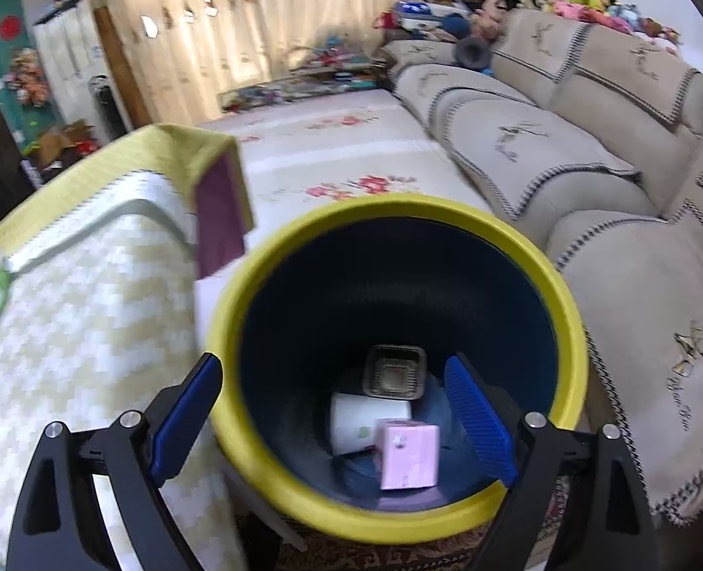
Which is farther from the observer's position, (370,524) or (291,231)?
(291,231)

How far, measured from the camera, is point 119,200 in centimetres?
19.4

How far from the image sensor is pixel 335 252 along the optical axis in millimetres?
238

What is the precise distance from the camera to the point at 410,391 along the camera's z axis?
0.321 m

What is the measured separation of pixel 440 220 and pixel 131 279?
0.221m

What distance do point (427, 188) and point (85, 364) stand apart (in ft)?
3.550

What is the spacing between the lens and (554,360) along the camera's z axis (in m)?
0.152

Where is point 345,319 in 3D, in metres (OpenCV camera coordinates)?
(-0.006, 0.032, 0.287)

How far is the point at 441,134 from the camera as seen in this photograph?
1.117 m

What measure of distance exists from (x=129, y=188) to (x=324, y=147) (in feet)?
4.087

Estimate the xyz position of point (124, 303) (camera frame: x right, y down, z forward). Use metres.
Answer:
(-0.127, 0.011, 0.136)

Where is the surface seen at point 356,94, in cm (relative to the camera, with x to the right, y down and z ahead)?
(5.5, -137.0, 186.8)

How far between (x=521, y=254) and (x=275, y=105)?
7.418 ft

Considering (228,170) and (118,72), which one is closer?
(228,170)

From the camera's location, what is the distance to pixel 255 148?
4.582 ft

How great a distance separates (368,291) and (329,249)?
0.200ft

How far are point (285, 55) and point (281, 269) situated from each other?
2.672 metres

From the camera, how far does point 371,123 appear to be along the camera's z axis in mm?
1460

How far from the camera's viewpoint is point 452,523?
9.7cm

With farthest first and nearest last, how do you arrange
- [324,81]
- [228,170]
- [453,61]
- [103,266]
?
[324,81] → [453,61] → [228,170] → [103,266]

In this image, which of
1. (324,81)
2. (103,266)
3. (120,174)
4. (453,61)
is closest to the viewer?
(103,266)

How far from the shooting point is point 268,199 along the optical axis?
3.505ft

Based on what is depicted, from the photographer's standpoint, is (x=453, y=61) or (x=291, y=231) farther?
(x=453, y=61)
